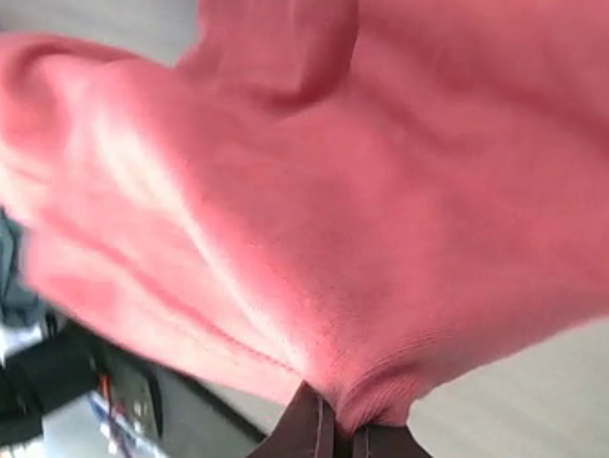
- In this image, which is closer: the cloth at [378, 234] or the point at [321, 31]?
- The cloth at [378, 234].
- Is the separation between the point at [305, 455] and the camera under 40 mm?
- No.
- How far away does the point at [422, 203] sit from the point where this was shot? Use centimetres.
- 20.2 cm.
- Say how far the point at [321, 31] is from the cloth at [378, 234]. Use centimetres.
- 11.4 cm.
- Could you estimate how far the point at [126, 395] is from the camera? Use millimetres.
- 594 mm.
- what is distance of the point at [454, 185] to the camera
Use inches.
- 8.6 in.
